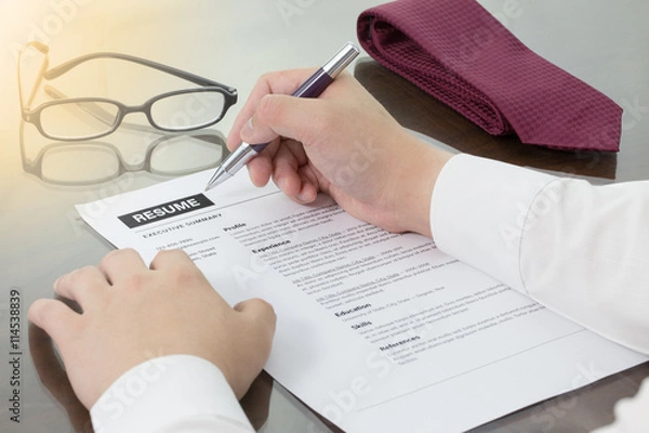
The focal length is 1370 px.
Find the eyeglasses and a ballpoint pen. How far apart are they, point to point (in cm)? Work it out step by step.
Eyeglasses: at (111, 110), depth ≈ 93.9 cm
Ballpoint pen: at (301, 92), depth ≈ 85.8 cm
Difference across the image ≈ 13.1 cm
Depth difference = 93.9 − 85.8 = 8.1 cm
Straight-line distance = √(difference across the image² + depth difference²) = √(13.1² + 8.1²) = 15.4 cm
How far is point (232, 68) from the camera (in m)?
0.984
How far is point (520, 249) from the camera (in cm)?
77.5
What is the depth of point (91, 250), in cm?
80.4
